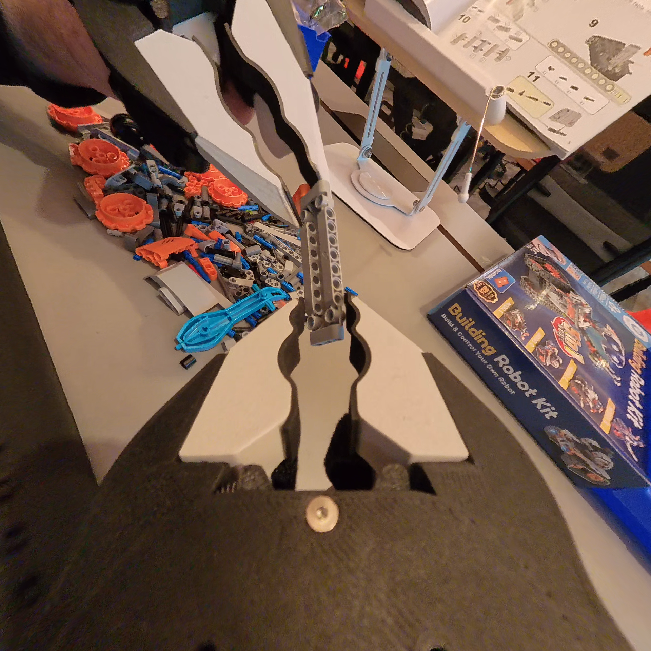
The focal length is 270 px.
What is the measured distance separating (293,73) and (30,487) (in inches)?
9.30

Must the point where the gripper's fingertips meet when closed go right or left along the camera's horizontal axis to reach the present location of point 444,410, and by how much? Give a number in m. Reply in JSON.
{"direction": "right", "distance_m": 0.032}

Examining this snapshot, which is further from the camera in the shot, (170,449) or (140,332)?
(140,332)

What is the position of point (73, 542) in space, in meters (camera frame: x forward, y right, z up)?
(0.122, -0.112, -0.097)

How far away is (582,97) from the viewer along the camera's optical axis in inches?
9.56

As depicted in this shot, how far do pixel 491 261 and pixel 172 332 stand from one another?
1.618 ft

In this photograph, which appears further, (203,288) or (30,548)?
(203,288)

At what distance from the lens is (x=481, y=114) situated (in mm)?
265

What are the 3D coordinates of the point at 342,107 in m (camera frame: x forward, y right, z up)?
(0.591, 0.036, 0.472)

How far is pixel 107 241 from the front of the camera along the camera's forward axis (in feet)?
0.727

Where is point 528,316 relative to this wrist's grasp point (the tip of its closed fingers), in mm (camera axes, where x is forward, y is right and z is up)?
(141, 218, -5)

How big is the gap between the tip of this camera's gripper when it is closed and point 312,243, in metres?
0.032

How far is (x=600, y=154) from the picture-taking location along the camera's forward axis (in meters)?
0.915

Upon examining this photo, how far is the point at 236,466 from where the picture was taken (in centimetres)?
6.3

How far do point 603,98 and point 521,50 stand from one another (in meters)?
0.087

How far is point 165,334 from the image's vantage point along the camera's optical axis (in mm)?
201

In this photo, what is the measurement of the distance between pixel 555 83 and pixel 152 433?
397mm

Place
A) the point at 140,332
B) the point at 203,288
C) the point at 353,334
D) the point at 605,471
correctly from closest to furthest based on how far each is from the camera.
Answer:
1. the point at 353,334
2. the point at 140,332
3. the point at 203,288
4. the point at 605,471

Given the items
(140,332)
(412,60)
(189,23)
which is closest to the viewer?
(189,23)

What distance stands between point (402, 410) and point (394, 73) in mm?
2376

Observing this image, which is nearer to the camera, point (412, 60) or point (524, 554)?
point (524, 554)

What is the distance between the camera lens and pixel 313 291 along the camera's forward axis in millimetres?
143

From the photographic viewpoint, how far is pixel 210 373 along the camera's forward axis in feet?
0.280

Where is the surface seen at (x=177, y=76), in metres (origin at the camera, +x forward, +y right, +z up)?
(0.125, -0.068, 0.114)

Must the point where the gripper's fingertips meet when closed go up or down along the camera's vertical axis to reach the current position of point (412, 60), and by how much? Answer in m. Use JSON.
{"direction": "up", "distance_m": 0.274}

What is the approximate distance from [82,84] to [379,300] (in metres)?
0.285

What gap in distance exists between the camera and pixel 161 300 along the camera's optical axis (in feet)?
0.700
